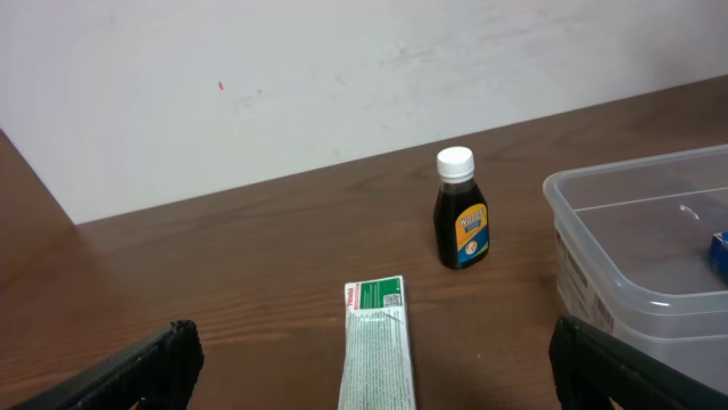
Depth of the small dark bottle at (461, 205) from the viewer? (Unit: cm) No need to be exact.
About 31 centimetres.

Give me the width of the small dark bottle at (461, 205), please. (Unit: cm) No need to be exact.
Roughly 5 centimetres.

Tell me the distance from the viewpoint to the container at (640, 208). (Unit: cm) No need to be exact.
28 centimetres, roughly.

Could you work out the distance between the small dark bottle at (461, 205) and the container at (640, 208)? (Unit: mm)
I'd say 133 millimetres.

